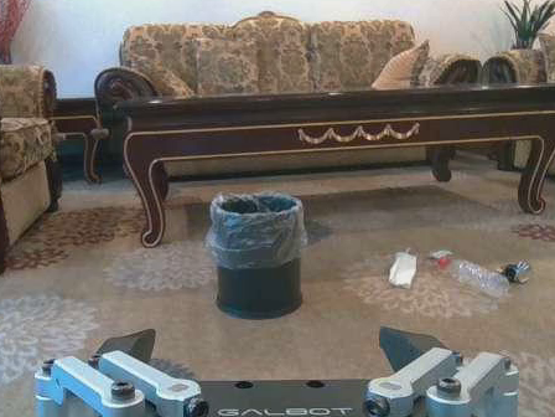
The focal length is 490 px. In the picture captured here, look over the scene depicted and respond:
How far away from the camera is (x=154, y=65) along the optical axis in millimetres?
2885

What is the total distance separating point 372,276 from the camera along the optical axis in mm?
1450

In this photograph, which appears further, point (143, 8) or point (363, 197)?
point (143, 8)

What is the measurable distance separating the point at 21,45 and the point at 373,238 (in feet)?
9.567

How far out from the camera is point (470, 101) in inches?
73.37

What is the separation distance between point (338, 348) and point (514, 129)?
4.314 feet

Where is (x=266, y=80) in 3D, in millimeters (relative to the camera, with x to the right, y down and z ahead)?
(-77, -885, 3414)

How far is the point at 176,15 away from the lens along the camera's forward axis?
11.526 feet

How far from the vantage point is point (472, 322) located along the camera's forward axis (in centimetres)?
116.9

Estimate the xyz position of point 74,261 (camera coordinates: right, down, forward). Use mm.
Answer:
(-688, 179, 1608)

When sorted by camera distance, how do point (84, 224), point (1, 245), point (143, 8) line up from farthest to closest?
point (143, 8) → point (84, 224) → point (1, 245)

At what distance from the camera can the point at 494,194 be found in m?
2.409

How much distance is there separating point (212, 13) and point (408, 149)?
172.6cm

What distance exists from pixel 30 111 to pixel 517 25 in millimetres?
3517

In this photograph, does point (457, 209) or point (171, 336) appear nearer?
point (171, 336)

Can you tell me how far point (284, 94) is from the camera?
5.449 ft

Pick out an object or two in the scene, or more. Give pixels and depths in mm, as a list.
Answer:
- table [341,127]: 1793 mm

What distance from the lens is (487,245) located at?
66.51 inches
